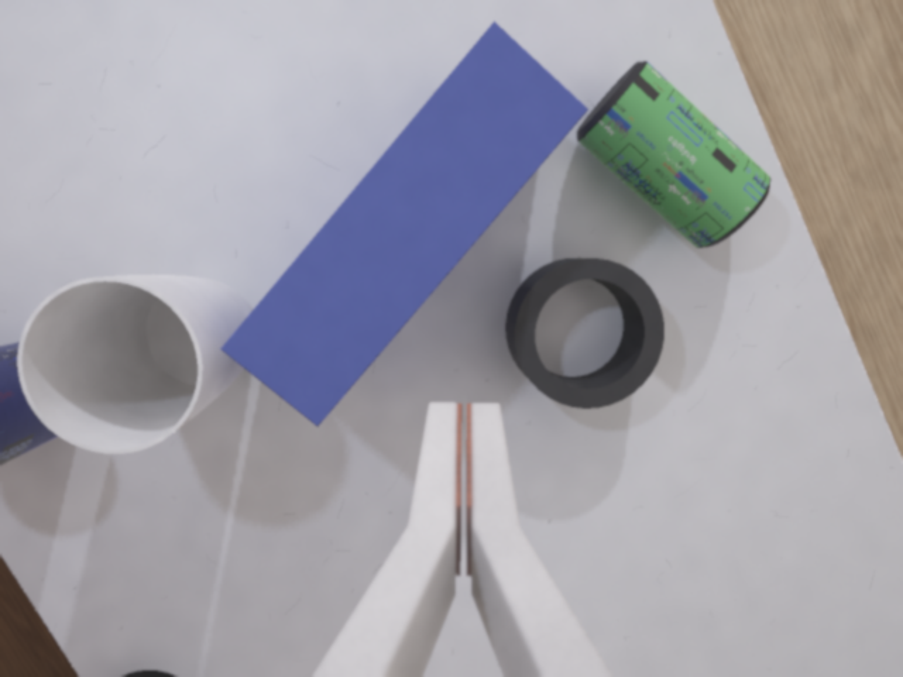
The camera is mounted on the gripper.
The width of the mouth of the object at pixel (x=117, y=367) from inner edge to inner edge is 88mm.
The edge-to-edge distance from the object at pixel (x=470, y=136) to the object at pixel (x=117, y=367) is 6mm.
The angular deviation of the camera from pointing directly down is 8°.
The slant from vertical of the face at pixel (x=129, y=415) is 1°.
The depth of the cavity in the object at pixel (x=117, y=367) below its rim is 144mm.
